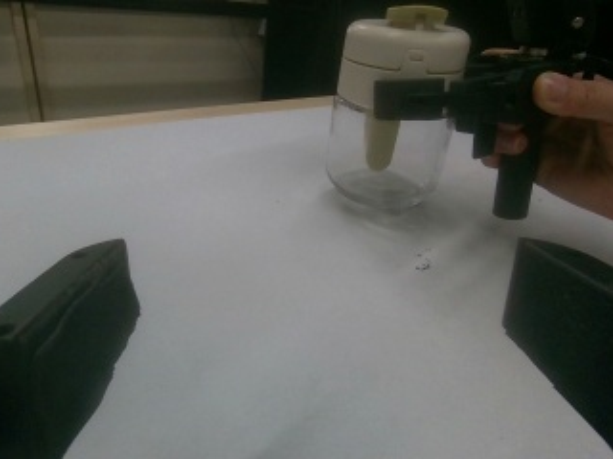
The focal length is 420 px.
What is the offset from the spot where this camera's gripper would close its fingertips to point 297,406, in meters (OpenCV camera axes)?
(-0.006, 0.065, 0.055)

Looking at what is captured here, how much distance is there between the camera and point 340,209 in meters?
0.32

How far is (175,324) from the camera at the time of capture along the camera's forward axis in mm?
194

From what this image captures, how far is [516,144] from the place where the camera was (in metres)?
0.28

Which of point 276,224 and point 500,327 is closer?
point 500,327

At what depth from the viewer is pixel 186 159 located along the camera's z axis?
35.9cm

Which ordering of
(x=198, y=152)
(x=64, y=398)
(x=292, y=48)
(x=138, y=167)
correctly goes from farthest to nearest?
(x=292, y=48) > (x=198, y=152) > (x=138, y=167) > (x=64, y=398)

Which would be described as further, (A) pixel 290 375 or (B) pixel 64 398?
(A) pixel 290 375

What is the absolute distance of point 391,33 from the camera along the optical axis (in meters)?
0.25

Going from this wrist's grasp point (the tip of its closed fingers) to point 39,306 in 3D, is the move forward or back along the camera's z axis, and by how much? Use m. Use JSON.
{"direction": "back", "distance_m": 0.052}

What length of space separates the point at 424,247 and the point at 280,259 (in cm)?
10.5

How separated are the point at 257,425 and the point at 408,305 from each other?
114 millimetres

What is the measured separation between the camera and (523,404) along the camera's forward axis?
191mm

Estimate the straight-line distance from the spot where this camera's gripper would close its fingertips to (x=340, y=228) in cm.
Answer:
18.7

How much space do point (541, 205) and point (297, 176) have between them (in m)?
0.22

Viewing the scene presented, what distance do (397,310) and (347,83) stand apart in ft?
0.49

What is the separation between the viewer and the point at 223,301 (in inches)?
8.41

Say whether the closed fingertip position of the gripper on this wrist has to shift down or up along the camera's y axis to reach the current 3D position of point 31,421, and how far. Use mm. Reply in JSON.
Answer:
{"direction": "down", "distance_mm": 21}

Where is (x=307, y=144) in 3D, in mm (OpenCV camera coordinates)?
(0, -90, 437)

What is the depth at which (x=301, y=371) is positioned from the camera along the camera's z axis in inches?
7.22

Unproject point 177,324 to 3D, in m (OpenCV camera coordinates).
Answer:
(-0.062, 0.045, 0.194)

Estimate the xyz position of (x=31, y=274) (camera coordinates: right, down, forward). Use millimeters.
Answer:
(-144, 24, 205)

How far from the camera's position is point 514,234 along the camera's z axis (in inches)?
13.18

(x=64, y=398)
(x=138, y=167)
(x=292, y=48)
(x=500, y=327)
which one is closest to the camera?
(x=64, y=398)

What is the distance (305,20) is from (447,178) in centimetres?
118.9

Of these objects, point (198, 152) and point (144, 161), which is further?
point (198, 152)

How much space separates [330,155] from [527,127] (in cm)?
12.7
